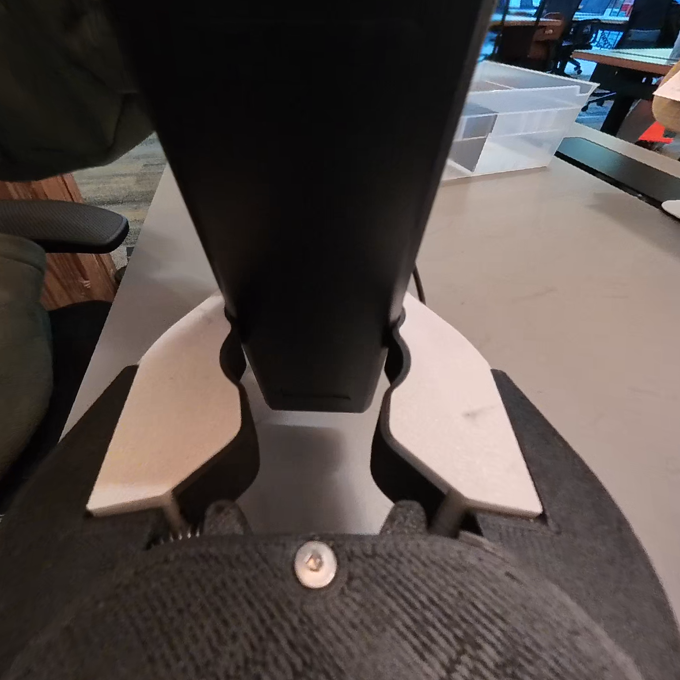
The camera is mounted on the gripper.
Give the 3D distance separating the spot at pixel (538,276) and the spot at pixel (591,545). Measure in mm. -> 306
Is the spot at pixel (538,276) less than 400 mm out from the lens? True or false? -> true
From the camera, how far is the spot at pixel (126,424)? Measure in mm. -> 73
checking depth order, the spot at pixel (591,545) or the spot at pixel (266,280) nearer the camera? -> spot at pixel (591,545)
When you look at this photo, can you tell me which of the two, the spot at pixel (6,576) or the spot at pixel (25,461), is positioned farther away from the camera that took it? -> spot at pixel (25,461)
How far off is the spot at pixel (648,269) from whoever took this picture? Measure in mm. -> 339
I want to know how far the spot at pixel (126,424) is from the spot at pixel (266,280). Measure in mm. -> 44
